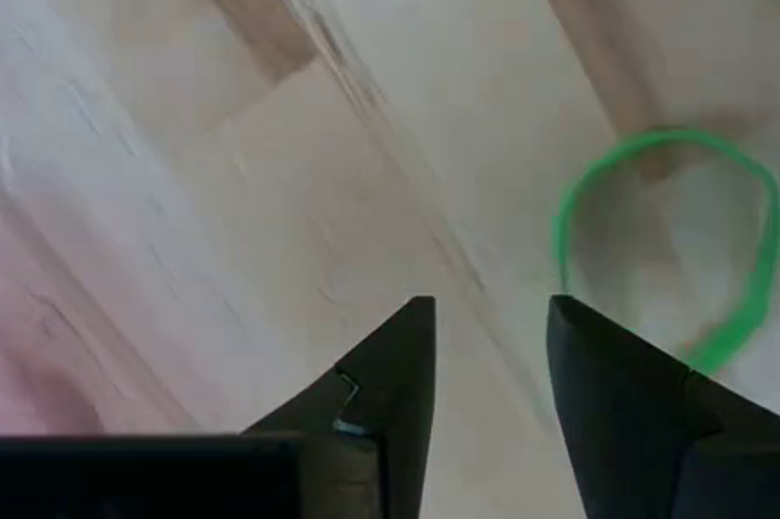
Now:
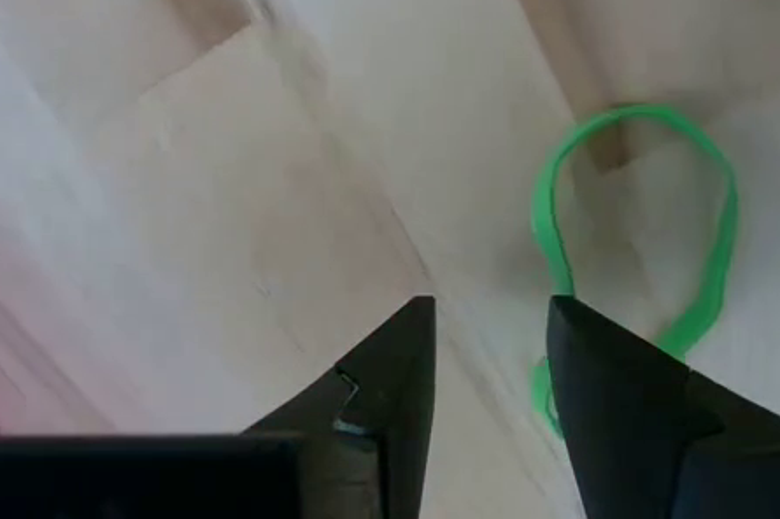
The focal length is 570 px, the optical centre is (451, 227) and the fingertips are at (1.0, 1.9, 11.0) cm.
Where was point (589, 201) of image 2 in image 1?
[633, 212]
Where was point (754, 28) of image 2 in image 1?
out of view
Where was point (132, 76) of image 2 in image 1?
[213, 107]
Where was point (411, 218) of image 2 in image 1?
[460, 228]
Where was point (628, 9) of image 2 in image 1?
[669, 35]
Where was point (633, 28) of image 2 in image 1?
[674, 53]
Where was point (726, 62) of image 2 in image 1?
[767, 78]
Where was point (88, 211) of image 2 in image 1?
[177, 227]
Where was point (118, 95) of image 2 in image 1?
[201, 125]
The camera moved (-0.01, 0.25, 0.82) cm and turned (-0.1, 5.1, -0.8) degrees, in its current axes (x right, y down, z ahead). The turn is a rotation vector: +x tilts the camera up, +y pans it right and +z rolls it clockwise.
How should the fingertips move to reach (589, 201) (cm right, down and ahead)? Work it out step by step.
Same point in image 1: (633, 212)
Lens distortion: small
With the camera's turn undone = (633, 212) rotated by (0.1, -5.1, 0.8) degrees = (579, 214)
Parallax in y = 214 - 201 = 13 px
Pixels from centre = 214 - 227 = -13 px
Depth = (focal length · move down - pixels from centre · move ahead) / parallax = (570 · 0.25 - (-13) · 0.82) / 13 = (142.5 - (-10.66)) / 13 = 153.16 / 13 = 11.8 cm
Right of the camera = (x - centre x) · depth / focal length = (589 - 451) · 11.8 / 570 = 2.9 cm
Down from the camera = (y - centre y) · depth / focal length = (201 - 227) · 11.8 / 570 = -0.5 cm
Offset = (right, down, depth) - fingertips = (2.9, -0.5, 11.8) - (1.0, 1.9, 11.0) = (1.9, -2.4, 0.8) cm
Between the fingers? no
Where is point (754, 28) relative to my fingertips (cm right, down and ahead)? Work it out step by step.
Same point in image 1: out of view, so can't triangulate
Depth ≈ 10.0 cm
Right of the camera = (x - centre x) · depth / focal length = (754 - 451) · 10.0 / 570 = 5.3 cm
Down from the camera = (y - centre y) · depth / focal length = (28 - 227) · 10.0 / 570 = -3.5 cm
Offset = (right, down, depth) - fingertips = (5.3, -3.5, 10.0) - (1.0, 1.9, 11.0) = (4.3, -5.4, -1.0) cm
Between the fingers? no
